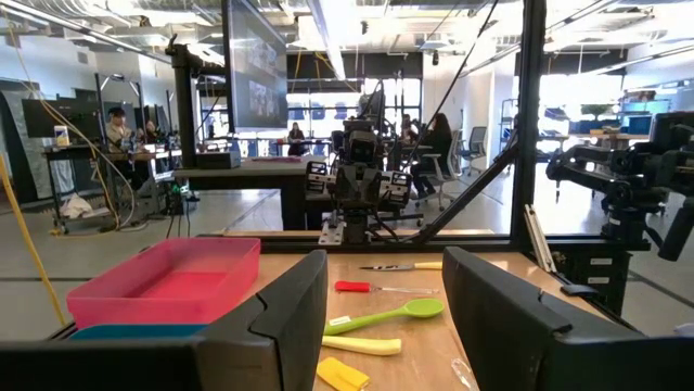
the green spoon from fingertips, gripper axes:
Right by 10cm; down by 27cm; forward by 34cm
